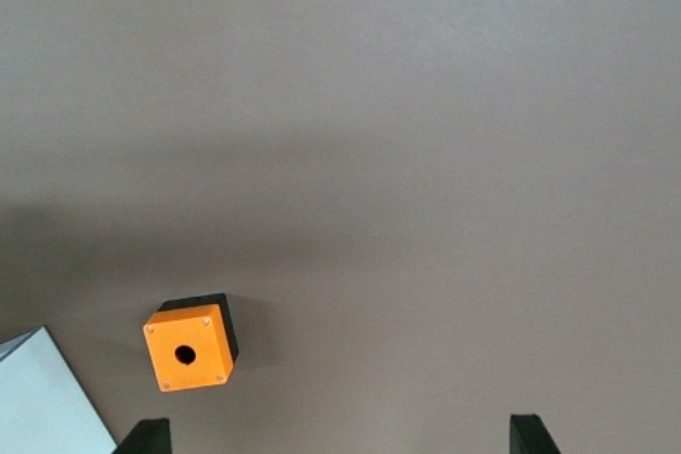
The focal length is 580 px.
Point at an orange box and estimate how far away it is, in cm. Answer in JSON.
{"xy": [189, 336], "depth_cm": 59.0}
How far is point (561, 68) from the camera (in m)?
0.584
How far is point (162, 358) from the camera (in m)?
0.597
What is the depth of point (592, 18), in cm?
57.1
